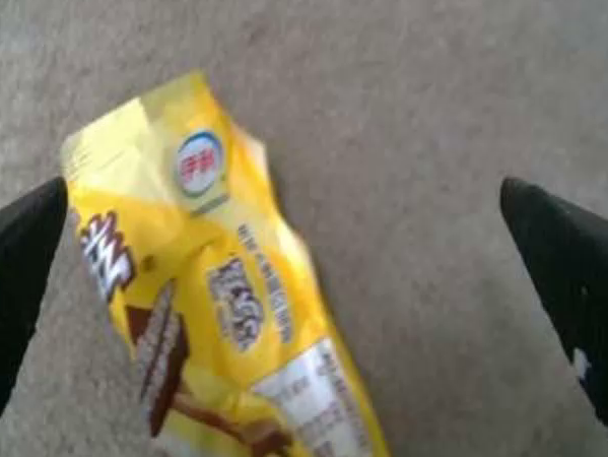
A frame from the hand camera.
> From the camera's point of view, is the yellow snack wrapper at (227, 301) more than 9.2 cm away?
Yes
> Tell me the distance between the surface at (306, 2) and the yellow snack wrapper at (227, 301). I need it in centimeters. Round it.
10
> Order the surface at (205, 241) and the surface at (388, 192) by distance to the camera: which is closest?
surface at (205, 241)
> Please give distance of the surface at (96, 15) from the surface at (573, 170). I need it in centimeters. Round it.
20
